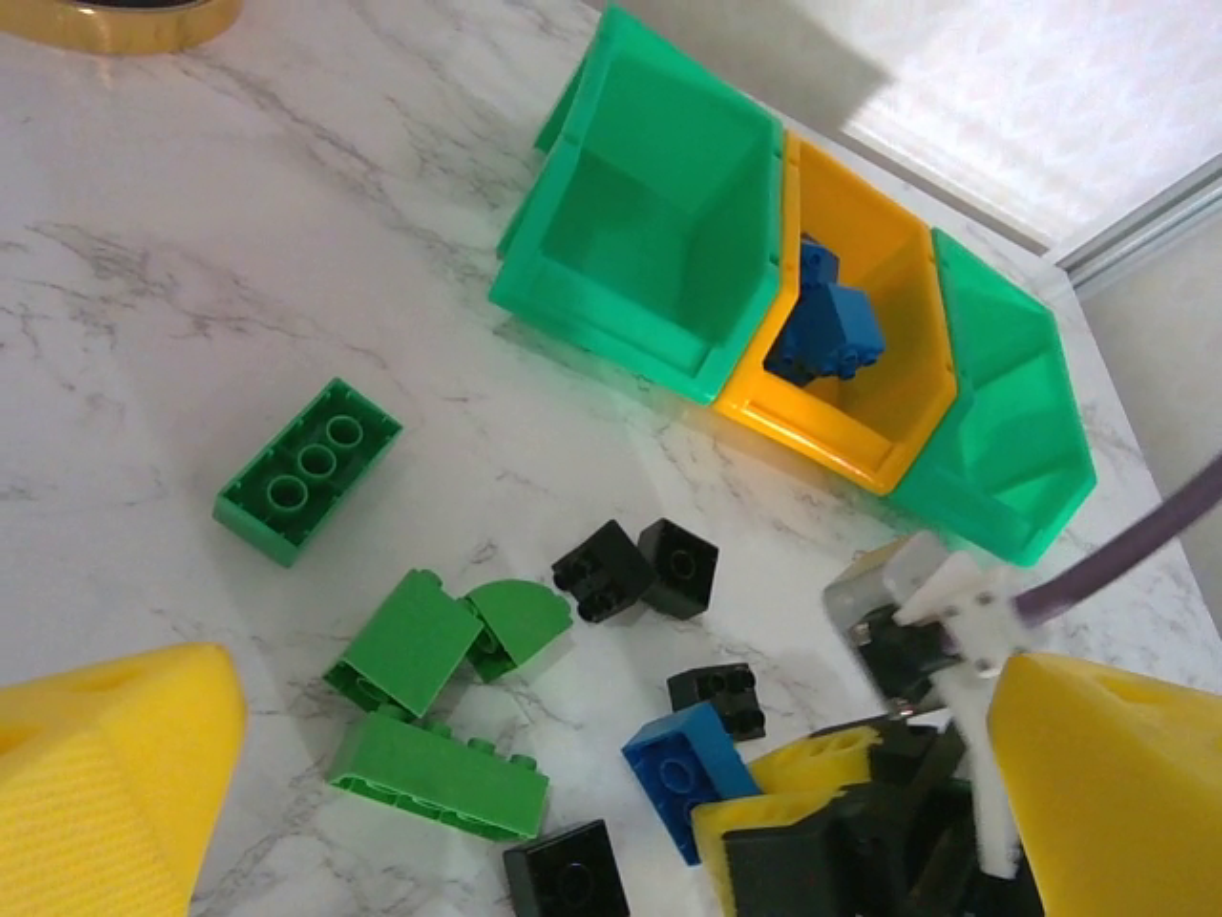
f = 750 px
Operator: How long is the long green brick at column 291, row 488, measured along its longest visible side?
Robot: 6.5 cm
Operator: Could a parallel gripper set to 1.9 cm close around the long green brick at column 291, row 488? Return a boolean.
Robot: false
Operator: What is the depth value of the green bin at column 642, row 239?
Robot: 44.3 cm
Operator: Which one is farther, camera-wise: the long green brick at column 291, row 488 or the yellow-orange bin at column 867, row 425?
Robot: the yellow-orange bin
